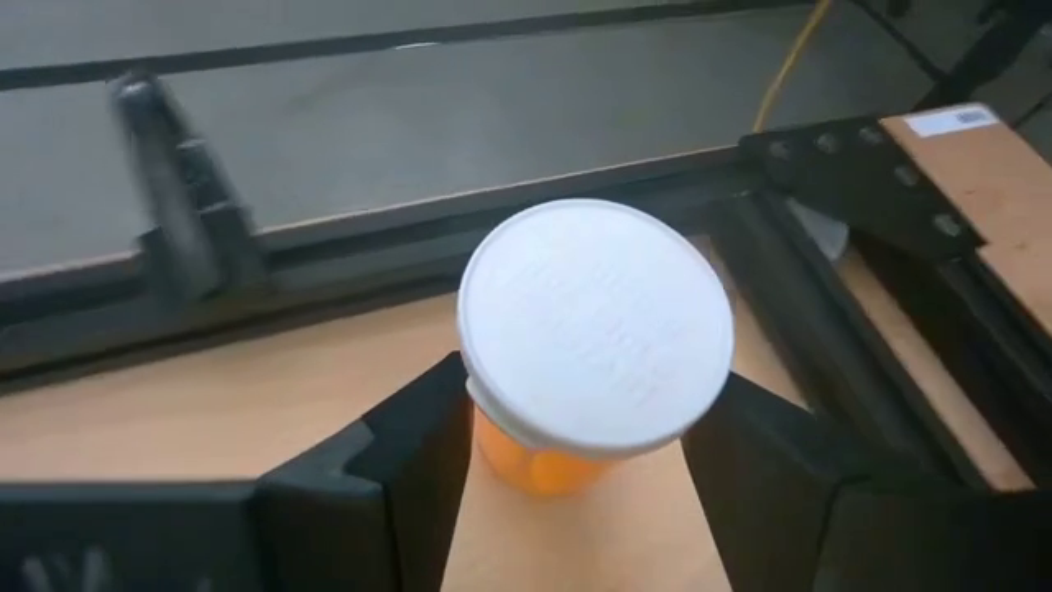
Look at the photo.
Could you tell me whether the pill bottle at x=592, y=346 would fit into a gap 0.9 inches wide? No
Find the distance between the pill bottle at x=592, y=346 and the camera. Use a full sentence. Relative to the camera, the pill bottle at x=592, y=346 sits at a depth of 8.2 centimetres.
